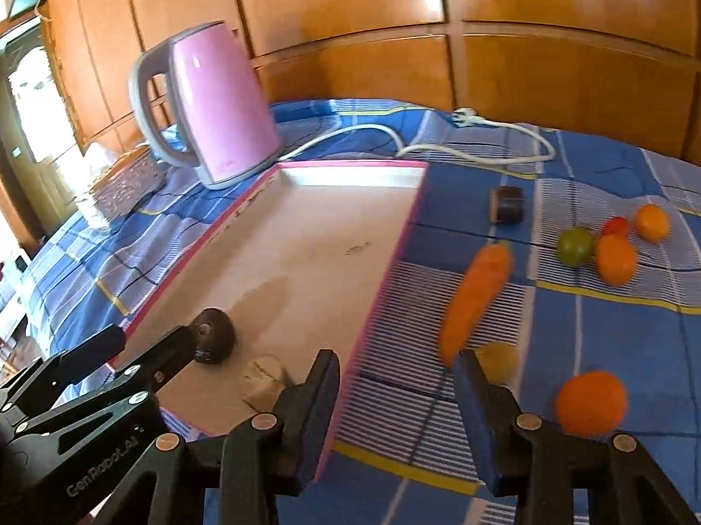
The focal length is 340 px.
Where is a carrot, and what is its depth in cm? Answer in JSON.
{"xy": [488, 272], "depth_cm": 21.5}
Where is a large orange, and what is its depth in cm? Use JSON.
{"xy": [651, 221], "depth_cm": 23.6}
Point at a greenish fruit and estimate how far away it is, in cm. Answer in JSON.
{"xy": [576, 245], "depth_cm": 22.8}
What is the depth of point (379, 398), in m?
0.183
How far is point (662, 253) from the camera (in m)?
0.234
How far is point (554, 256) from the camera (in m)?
0.253
